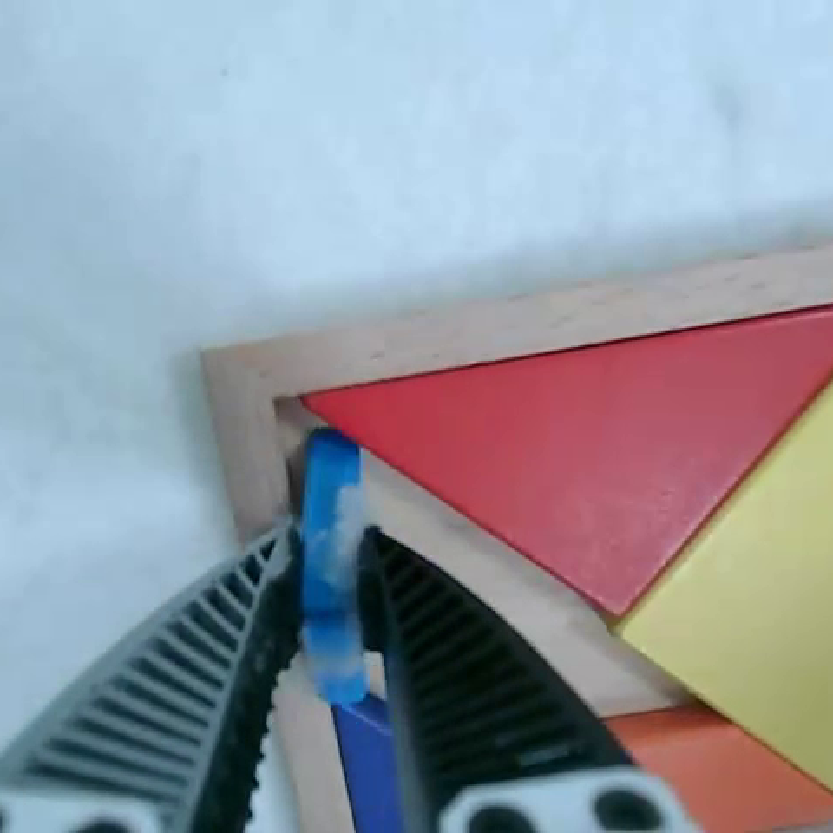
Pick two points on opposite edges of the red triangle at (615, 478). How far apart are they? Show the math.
Physical size ≈ 4.6 cm
Endpoints: (593, 347), (636, 597)
Size in pixels = sqrt((636 - 593)^2 + (597 - 347)^2) = 254 px
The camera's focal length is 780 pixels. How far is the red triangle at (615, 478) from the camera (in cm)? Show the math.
Depth = focal length * physical size / size in pixels = 780 * 4.6 / 254 = 14.1 cm
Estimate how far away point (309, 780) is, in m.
0.149
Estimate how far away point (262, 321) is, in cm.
13.2
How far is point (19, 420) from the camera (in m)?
0.134
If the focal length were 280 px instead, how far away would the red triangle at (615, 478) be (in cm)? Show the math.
Depth = focal length * physical size / size in pixels = 280 * 4.6 / 254 = 5.1 cm
